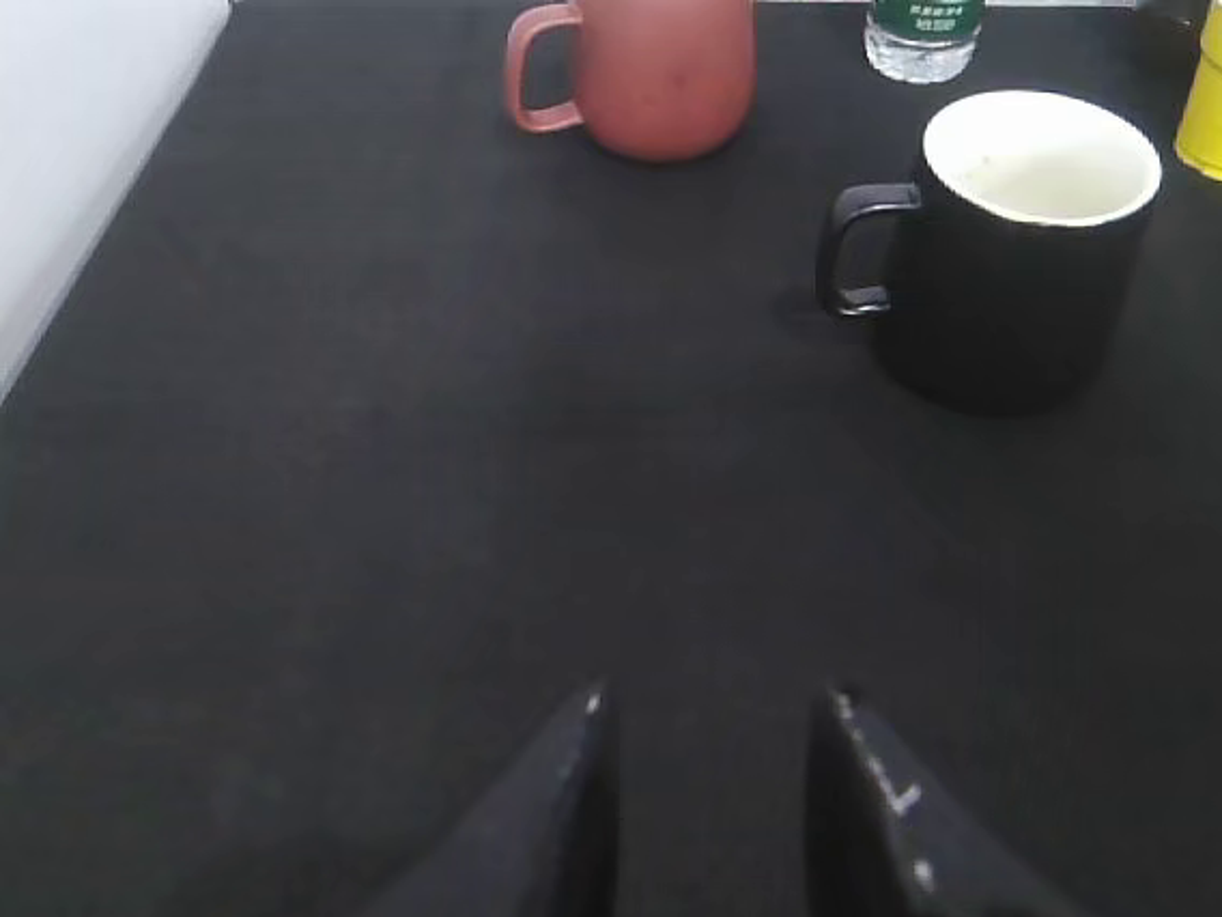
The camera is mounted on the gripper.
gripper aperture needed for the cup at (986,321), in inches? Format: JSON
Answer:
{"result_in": 4.1}
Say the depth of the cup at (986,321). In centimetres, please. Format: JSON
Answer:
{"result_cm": 36.3}
